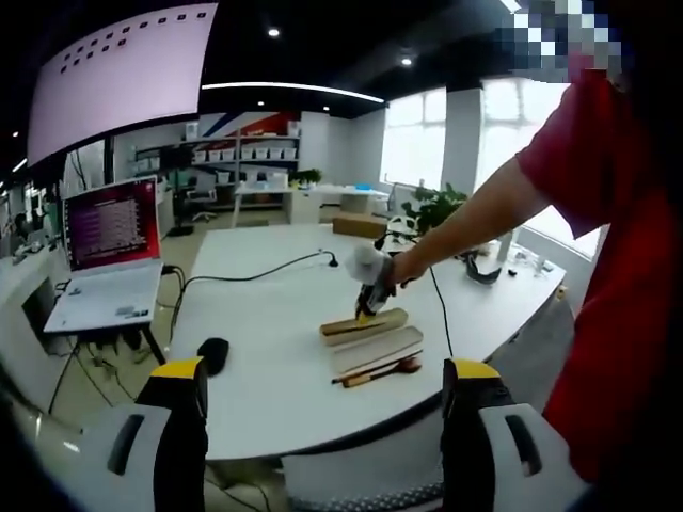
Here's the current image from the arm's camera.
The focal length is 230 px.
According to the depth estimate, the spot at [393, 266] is 0.422 m from the camera.
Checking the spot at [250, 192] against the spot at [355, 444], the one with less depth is the spot at [355, 444].
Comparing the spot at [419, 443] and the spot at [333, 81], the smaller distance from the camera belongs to the spot at [419, 443].
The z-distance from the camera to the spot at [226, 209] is 5.109 m.
